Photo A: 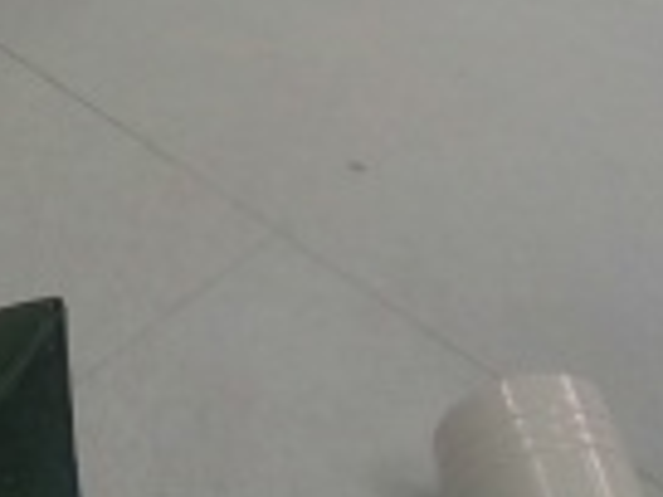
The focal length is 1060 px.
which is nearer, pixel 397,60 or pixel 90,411 pixel 90,411
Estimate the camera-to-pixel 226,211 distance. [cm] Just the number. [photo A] 20.5
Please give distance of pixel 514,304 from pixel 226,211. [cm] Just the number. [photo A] 5.8
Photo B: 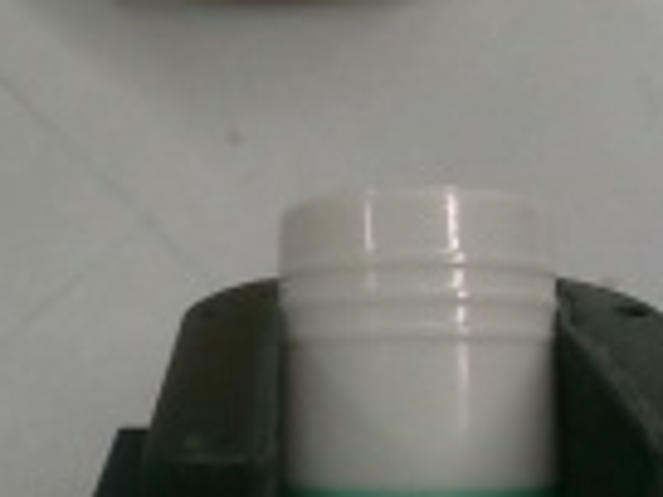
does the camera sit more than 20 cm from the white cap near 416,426 Nope
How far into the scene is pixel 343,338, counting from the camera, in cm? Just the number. 7.9
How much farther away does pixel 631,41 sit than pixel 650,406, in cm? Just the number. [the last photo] 13.6
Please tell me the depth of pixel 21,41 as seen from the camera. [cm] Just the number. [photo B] 21.1
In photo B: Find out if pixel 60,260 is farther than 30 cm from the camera Nope
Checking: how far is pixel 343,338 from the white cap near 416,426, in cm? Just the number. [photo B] 0.9
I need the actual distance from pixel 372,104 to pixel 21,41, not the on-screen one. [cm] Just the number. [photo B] 7.0
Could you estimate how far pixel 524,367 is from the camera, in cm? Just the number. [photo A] 17.8
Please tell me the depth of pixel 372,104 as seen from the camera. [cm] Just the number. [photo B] 20.5
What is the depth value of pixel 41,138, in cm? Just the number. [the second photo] 20.1
